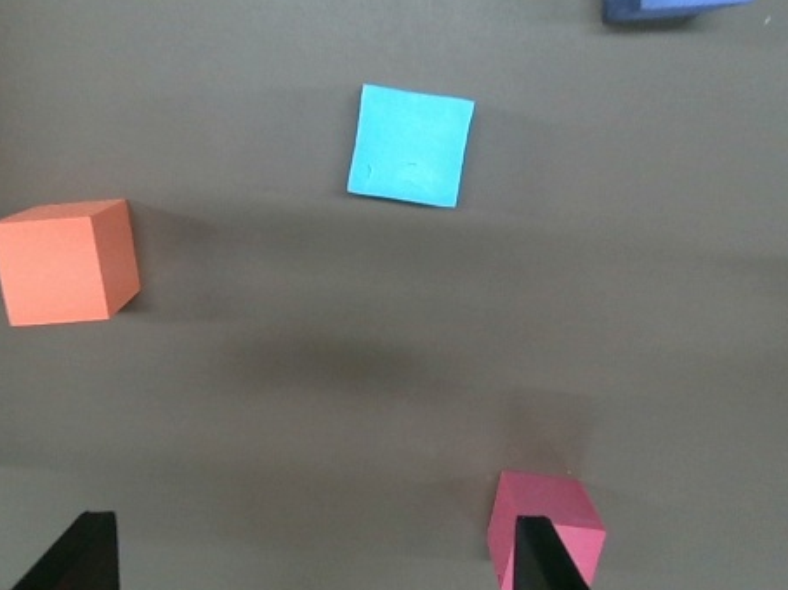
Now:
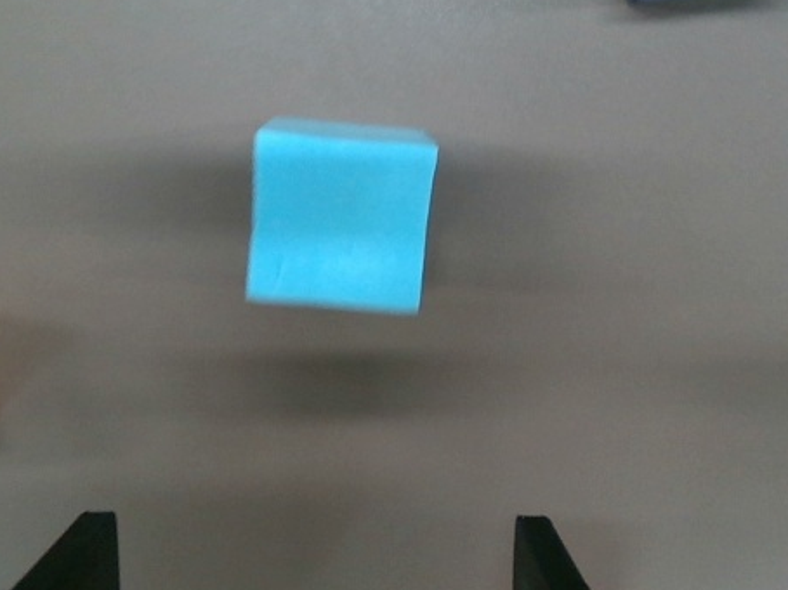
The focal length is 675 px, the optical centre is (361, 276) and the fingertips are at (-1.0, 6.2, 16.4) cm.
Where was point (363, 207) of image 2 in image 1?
[425, 138]
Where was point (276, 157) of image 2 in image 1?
[374, 101]
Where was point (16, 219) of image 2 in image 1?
[181, 143]
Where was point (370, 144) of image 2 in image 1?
[433, 97]
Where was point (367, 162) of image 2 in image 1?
[430, 109]
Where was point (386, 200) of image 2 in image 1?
[440, 135]
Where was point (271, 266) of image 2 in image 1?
[364, 171]
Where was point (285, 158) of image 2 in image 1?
[379, 103]
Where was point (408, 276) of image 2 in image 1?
[450, 185]
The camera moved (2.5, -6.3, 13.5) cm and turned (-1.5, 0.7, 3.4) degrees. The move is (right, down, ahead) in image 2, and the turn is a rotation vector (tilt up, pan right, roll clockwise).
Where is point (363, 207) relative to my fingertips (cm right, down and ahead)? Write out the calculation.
Match in image 1: (425, 138)
Lens distortion: small
Without the rotation = (425, 138) rotated by (1.5, -0.7, -3.4) degrees = (408, 116)
Disparity in y = 116 - 207 = -91 px
Pixels from centre = 116 - 276 = -160 px
Depth = (focal length * move down - pixels from centre * move ahead) / disparity = (675 * (-6.3) - (-160) * 13.5) / (-91) = (-4252.5 - (-2160)) / (-91) = -2092.5 / (-91) = 23.0 cm
Right of the camera = (x - centre x) * depth / focal length = (363 - 361) * 23.0 / 675 = 0.1 cm
Down from the camera = (y - centre y) * depth / focal length = (207 - 276) * 23.0 / 675 = -2.4 cm
From the fingertips = (right, down, depth) - fingertips = (0.1, -2.4, 23.0) - (-1.0, 6.2, 16.4) = (1.1, -8.6, 6.6) cm
Between the fingers? no
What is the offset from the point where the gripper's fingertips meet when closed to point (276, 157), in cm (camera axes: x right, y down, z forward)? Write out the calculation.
Match in image 1: (374, 101)
Lens distortion: small
Without the rotation = (374, 101) rotated by (1.5, -0.7, -3.4) degrees = (355, 82)
Disparity in x = 355 - 276 = 79 px
Pixels from centre = 355 - 361 = -6 px
Depth = (focal length * move right - pixels from centre * move ahead) / disparity = (675 * 2.5 - (-6) * 13.5) / 79 = (1687.5 - (-81)) / 79 = 1768.5 / 79 = 22.4 cm
Right of the camera = (x - centre x) * depth / focal length = (276 - 361) * 22.4 / 675 = -2.8 cm
Down from the camera = (y - centre y) * depth / focal length = (157 - 276) * 22.4 / 675 = -3.9 cm
From the fingertips = (right, down, depth) - fingertips = (-2.8, -3.9, 22.4) - (-1.0, 6.2, 16.4) = (-1.8, -10.1, 6.0) cm
Between the fingers? no
